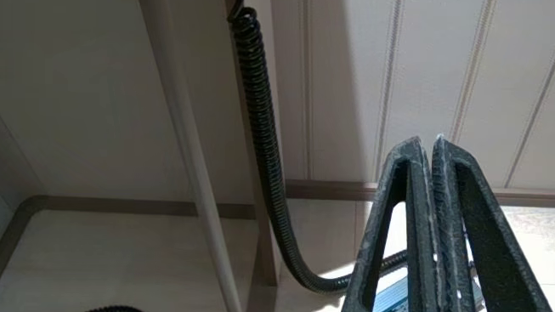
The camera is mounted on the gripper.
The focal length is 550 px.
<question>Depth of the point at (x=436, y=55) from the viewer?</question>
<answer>795 millimeters.</answer>
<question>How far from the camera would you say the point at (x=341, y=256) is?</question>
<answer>1000 millimeters.</answer>
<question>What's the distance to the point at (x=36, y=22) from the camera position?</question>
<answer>821 millimeters.</answer>
